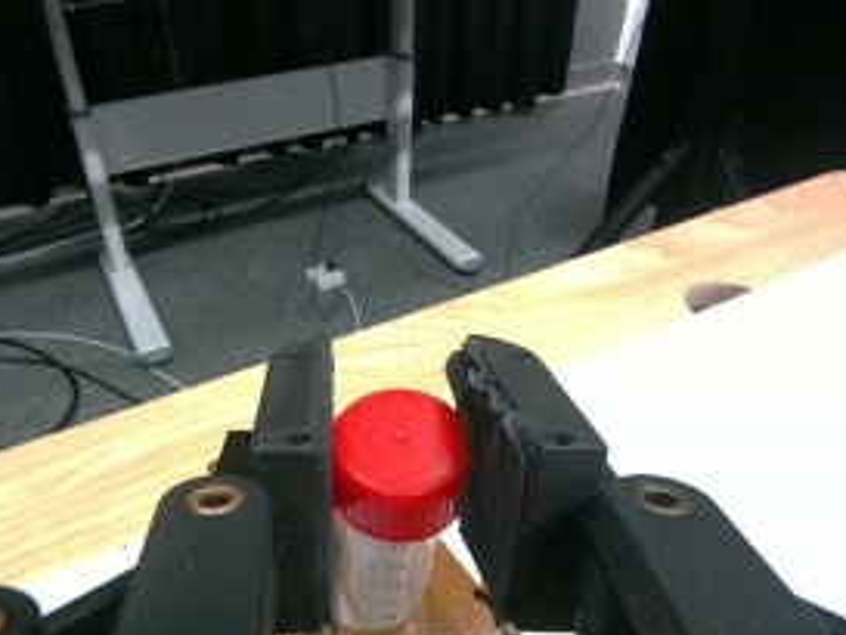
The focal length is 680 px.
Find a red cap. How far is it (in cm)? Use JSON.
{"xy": [401, 441], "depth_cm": 8.6}
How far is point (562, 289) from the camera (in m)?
0.406
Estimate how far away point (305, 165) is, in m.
2.089
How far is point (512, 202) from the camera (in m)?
1.842
